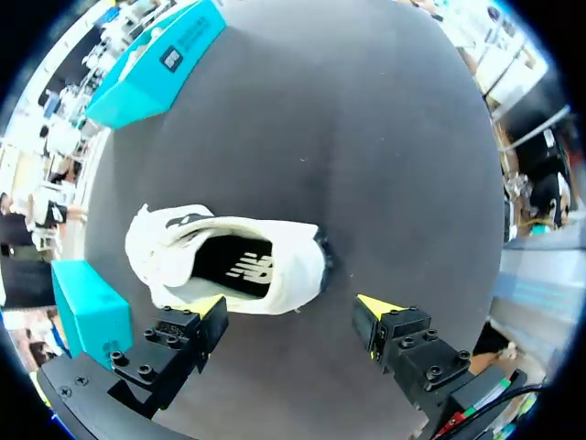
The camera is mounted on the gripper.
What distance is the spot at (445, 319) from the camera at?

18.1 cm

What distance is the spot at (196, 321) from the camera at?

6.9 cm

What distance is the spot at (347, 94) from the camera at?

23.1 cm

What distance is the spot at (200, 151) from the camera at?

26.2 cm

What distance is the spot at (128, 194) from the camera at?

29.0 cm

What distance is the spot at (415, 192) from the camera at?

20.5 cm

If you stretched a string from the spot at (196, 321) straight to the spot at (200, 151), how long would it be?

26.6 cm

